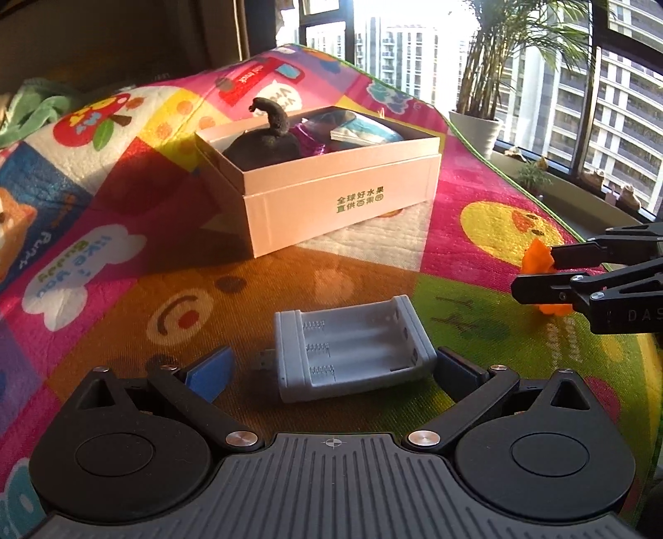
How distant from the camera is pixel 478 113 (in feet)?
4.788

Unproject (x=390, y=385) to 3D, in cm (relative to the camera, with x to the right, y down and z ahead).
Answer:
(2.9, 5.4, 14.0)

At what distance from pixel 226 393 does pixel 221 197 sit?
0.194 m

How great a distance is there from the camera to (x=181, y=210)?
1.001 ft

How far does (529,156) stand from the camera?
1.593 metres

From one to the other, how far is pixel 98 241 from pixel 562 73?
220.2 centimetres

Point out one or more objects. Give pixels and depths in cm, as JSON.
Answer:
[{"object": "colourful play mat", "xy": [124, 290], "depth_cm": 20.6}, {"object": "grey battery charger", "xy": [352, 346], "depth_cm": 14.7}]

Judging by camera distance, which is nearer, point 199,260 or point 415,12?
point 199,260

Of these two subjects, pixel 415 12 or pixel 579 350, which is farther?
pixel 415 12

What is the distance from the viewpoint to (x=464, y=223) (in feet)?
0.908

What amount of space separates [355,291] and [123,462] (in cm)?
17.4

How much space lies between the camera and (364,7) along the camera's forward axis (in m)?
1.963

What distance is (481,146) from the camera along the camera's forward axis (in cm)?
152.1

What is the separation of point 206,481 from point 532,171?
1930 mm

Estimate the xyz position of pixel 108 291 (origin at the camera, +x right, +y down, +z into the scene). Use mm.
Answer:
(-181, 14, 205)

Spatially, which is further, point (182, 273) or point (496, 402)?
point (182, 273)

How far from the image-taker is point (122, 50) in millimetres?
603

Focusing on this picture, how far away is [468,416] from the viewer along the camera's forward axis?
0.223ft
